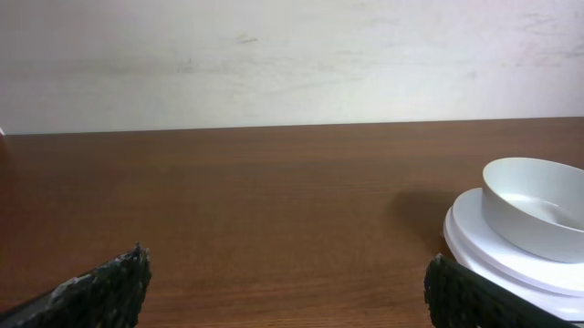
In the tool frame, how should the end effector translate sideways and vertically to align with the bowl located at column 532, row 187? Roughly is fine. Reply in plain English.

Aligning the claw with the bowl located at column 532, row 187 in the tool frame takes 27 centimetres to the right and 9 centimetres down.

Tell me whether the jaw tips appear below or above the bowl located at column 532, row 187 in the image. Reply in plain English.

The jaw tips appear below the bowl located at column 532, row 187 in the image.

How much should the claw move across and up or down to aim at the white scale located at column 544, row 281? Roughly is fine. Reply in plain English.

The alignment correction needed for the white scale in the gripper's own frame is 22 centimetres to the right and 13 centimetres down.

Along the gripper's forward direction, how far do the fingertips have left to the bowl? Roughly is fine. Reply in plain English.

In the pointing direction, the distance still to close between the jaws and the bowl is 21 centimetres.

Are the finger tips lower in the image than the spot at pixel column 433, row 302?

No.

